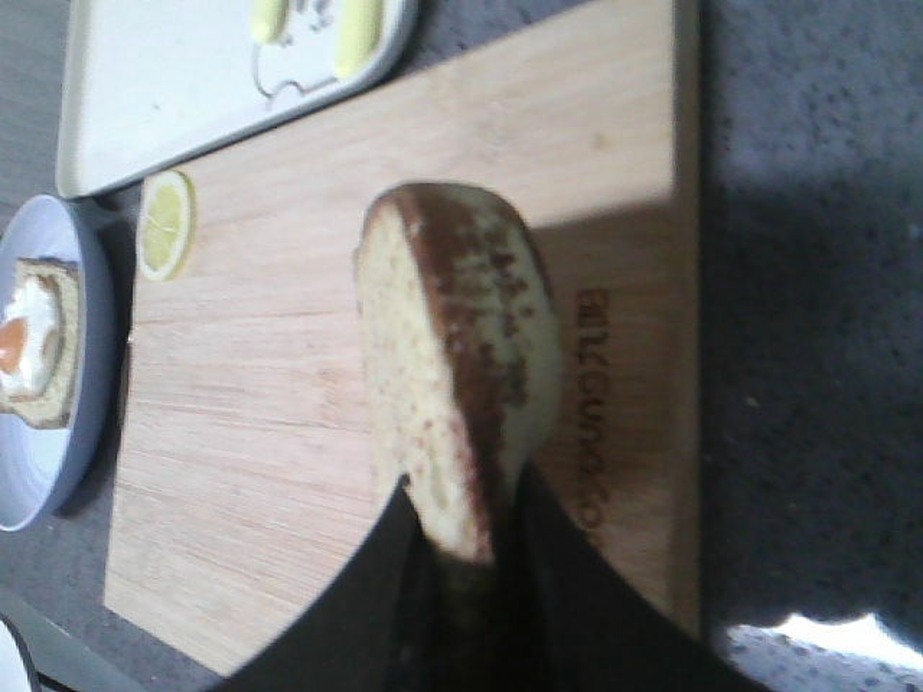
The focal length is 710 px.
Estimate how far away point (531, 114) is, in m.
0.227
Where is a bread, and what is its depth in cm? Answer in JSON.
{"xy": [459, 325], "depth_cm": 8.6}
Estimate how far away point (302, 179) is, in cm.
31.0
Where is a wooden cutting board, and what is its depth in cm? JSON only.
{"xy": [245, 503], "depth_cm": 30.8}
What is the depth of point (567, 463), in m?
0.201
